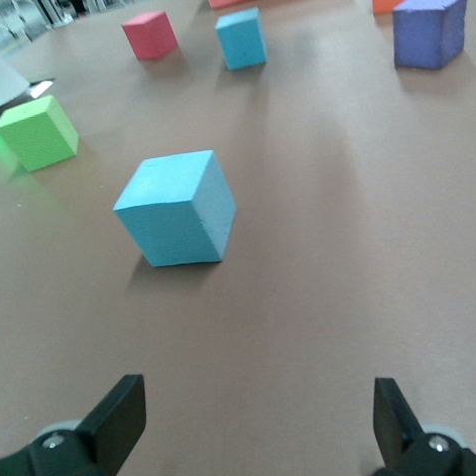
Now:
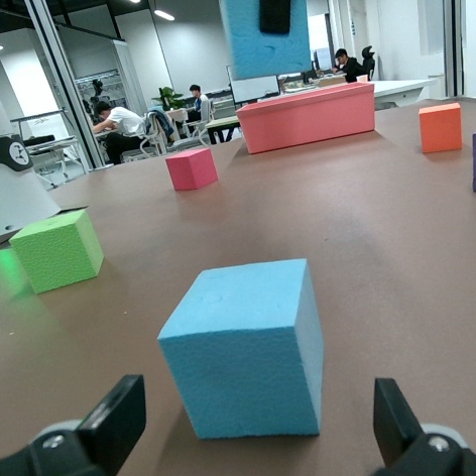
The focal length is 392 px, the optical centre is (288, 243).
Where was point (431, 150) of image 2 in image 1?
[379, 11]
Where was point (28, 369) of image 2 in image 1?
[39, 231]
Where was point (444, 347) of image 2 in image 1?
[312, 206]
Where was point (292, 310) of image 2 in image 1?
[193, 189]
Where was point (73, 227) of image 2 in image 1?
[45, 115]
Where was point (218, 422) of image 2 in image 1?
[161, 257]
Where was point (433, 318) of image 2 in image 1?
[314, 185]
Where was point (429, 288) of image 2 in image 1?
[320, 162]
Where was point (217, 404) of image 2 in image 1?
[158, 247]
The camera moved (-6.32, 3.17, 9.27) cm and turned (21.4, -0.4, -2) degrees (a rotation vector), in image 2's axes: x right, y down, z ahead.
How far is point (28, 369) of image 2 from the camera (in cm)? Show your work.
In image 1: (39, 231)
Lens distortion: small
Corrected for the turn = (39, 231) rotated by (-21.4, 0.4, 2) degrees = (27, 373)
Parallax in y = 373 - 369 = 4 px, too small to triangulate
Depth: about 26.9 cm
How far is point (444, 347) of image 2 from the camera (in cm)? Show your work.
In image 1: (312, 206)
Lens distortion: small
Corrected for the turn = (312, 206) rotated by (-21.4, 0.4, 2) degrees = (314, 356)
Parallax in x = 314 - 444 = -130 px
Pixels from centre = 314 - 288 = 26 px
Depth = (focal length * move right - pixels from centre * move ahead) / parallax = (392 * (-6.32) - 26 * 9.27) / (-130) = (-2477.44 - 241.02) / (-130) = -2718.46 / (-130) = 20.9 cm
